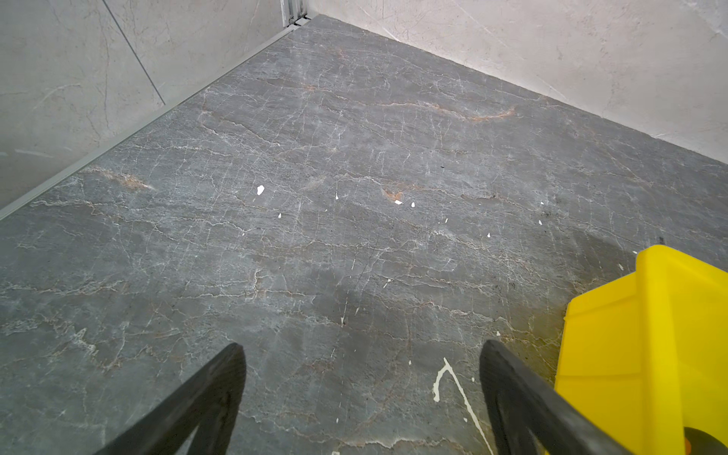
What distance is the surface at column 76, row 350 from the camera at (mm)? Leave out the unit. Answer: 163
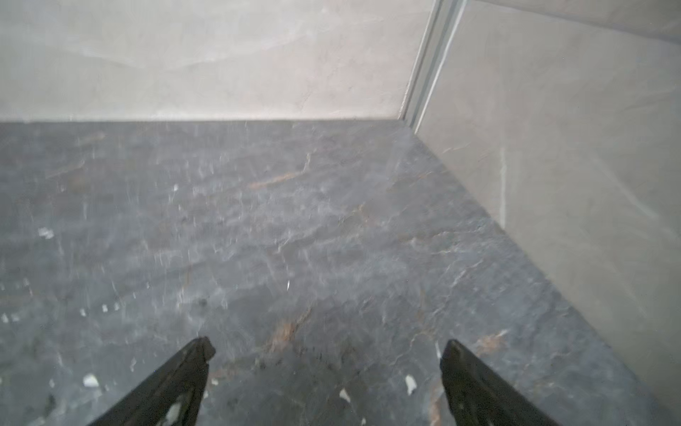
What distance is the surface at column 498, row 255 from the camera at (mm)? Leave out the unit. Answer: 259
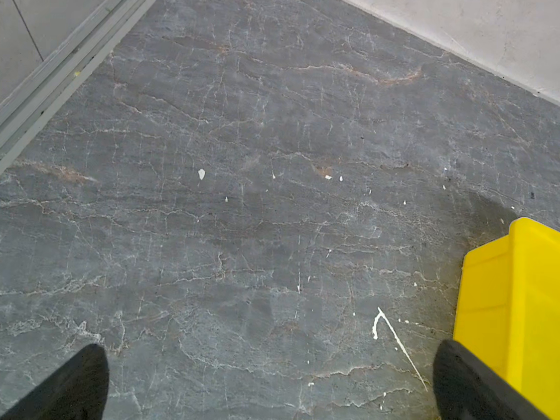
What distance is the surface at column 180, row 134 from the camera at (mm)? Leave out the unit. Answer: 328
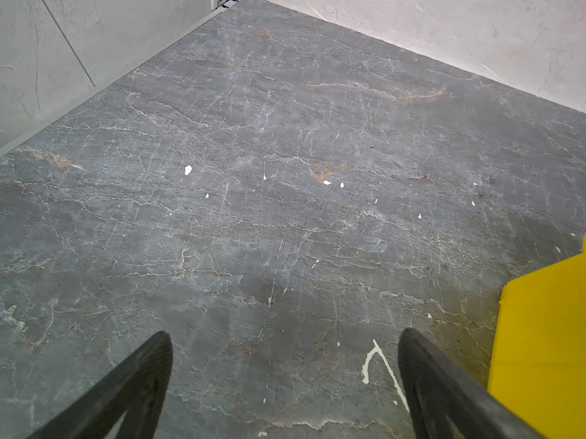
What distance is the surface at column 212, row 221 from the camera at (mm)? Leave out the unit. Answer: 203
